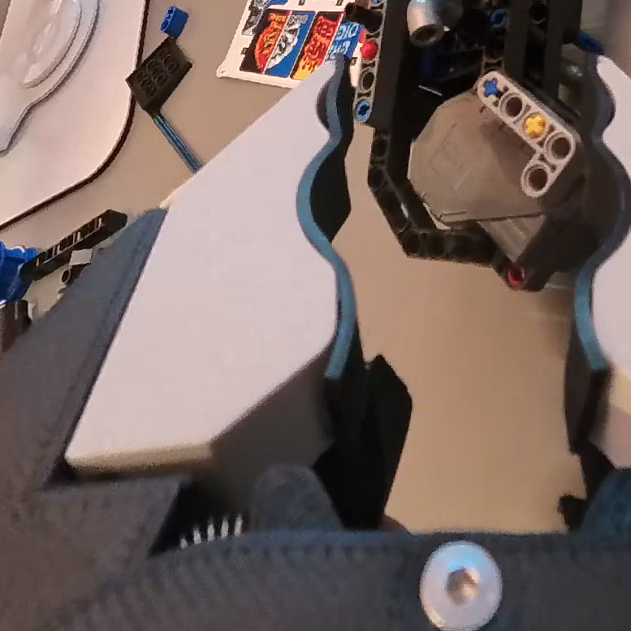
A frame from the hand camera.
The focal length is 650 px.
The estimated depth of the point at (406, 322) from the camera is 20.7cm.
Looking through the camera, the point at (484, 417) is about 18.4cm away.
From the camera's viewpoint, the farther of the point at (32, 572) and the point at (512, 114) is the point at (512, 114).
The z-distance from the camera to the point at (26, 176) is 40.3cm.
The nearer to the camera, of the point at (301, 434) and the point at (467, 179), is the point at (301, 434).
